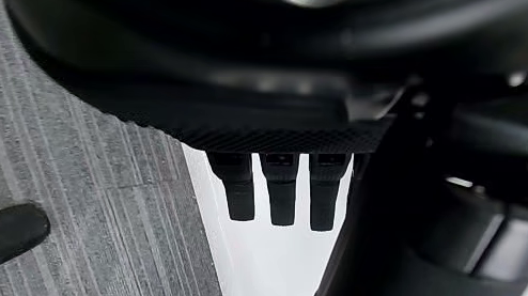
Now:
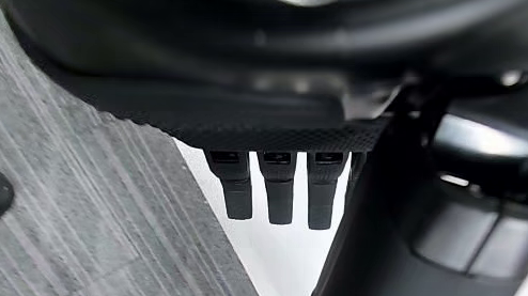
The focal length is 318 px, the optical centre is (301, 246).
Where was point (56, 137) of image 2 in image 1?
[100, 187]
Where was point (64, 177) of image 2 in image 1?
[97, 223]
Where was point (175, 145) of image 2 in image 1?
[199, 212]
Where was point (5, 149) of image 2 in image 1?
[54, 190]
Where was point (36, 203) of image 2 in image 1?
[66, 241]
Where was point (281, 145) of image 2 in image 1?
on the gripper
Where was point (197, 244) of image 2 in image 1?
out of view
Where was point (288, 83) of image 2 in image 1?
on the gripper
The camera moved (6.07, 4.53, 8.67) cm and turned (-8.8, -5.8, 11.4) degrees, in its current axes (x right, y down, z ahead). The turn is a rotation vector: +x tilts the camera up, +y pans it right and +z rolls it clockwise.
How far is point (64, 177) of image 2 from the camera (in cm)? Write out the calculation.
In image 1: (97, 223)
Lens distortion: small
Corrected for the turn = (97, 223) rotated by (8.8, 5.8, -11.4) degrees = (132, 212)
Shift in x = 132 − 64 = 68 px
Pixels from centre = 132 − 301 = -169 px
Depth = (focal length × move right − pixels from centre × move ahead) / shift = (318 × 6.07 − (-169) × 8.67) / 68 = (1930.26 − (-1465.23)) / 68 = 3395.49 / 68 = 49.9 cm
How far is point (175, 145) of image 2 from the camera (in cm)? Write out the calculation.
In image 1: (199, 212)
Lens distortion: small
Corrected for the turn = (199, 212) rotated by (8.8, 5.8, -11.4) degrees = (222, 181)
Shift in x = 222 − 175 = 47 px
Pixels from centre = 222 − 301 = -79 px
Depth = (focal length × move right − pixels from centre × move ahead) / shift = (318 × 6.07 − (-79) × 8.67) / 47 = (1930.26 − (-684.93)) / 47 = 2615.19 / 47 = 55.6 cm
